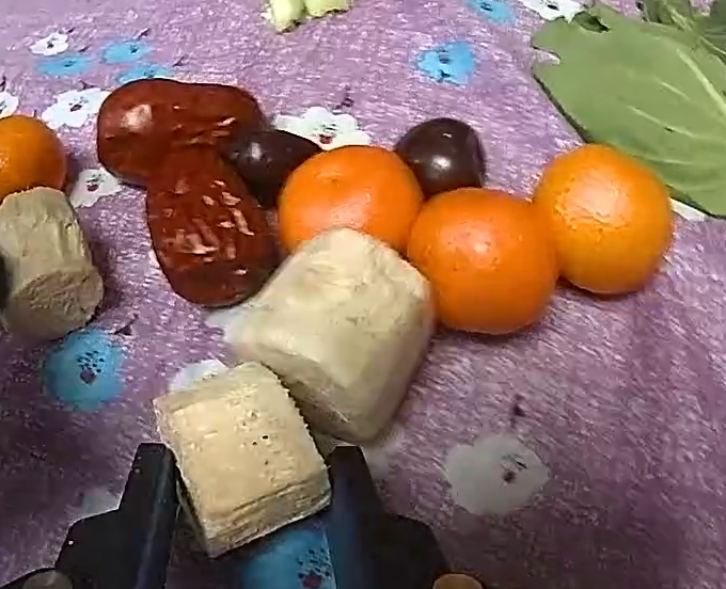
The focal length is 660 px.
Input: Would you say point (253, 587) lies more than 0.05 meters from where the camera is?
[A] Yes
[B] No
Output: A
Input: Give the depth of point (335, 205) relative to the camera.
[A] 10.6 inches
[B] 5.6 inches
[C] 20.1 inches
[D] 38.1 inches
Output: B
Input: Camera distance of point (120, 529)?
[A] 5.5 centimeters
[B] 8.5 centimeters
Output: B
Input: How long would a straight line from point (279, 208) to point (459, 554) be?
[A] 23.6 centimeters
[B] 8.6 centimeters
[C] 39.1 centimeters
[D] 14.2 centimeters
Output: B
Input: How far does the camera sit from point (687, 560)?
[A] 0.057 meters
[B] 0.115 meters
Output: B
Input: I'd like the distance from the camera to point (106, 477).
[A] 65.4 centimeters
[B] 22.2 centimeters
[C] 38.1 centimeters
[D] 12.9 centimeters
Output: D
